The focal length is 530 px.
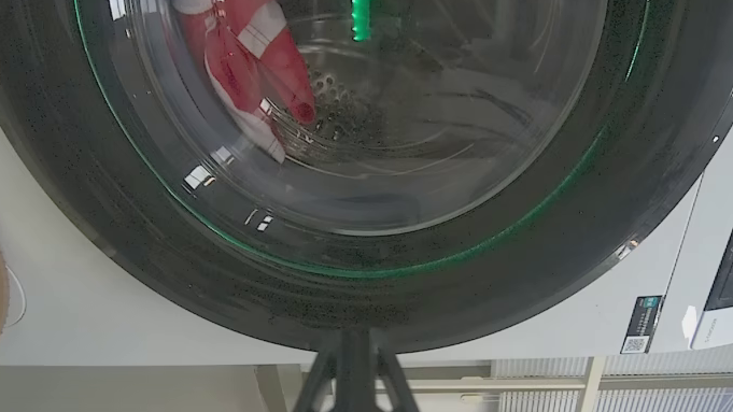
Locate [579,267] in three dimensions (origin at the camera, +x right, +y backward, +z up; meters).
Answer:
(0.148, -0.362, -0.043)

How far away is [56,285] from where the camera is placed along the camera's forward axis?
0.429 m

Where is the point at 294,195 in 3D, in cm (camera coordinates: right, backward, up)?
(-5.9, -43.6, 0.8)

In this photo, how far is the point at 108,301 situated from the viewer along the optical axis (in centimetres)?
43.0

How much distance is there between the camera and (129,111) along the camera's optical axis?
374mm

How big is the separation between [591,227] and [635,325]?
0.375 ft

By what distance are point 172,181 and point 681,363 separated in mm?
1571

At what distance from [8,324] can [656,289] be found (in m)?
0.549

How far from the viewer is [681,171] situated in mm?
313

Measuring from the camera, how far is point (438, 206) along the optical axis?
0.425m

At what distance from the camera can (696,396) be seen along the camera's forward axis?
1.523 metres

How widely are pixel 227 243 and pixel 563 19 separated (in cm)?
28.2

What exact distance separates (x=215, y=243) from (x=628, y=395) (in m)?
1.562

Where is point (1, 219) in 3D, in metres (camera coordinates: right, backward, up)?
(-0.295, -0.414, -0.010)

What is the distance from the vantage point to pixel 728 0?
28.1 centimetres

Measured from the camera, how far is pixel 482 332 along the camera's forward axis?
0.397m

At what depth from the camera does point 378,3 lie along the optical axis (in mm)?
409

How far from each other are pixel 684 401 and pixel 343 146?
1.608m
